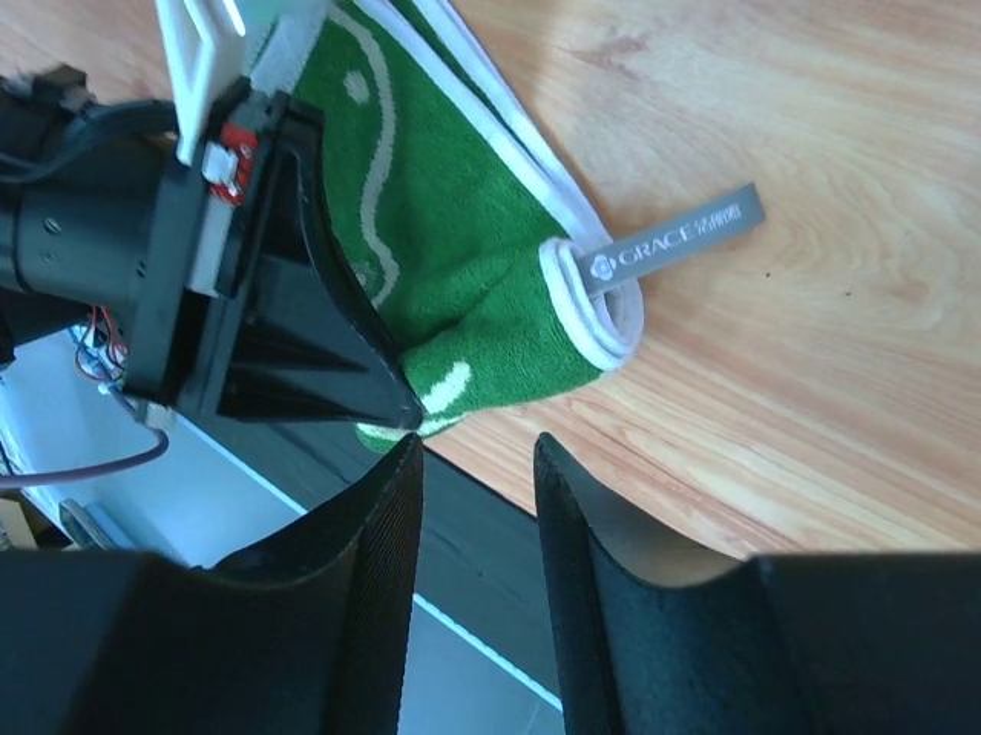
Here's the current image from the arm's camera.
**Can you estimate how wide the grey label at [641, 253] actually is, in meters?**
About 0.012 meters.

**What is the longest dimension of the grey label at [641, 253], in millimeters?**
About 56 millimeters.

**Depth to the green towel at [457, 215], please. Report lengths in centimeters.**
About 22.2 centimeters.

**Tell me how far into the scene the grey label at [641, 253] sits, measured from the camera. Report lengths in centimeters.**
About 18.1 centimeters.

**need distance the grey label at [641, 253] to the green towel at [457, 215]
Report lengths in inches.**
About 2.9 inches.

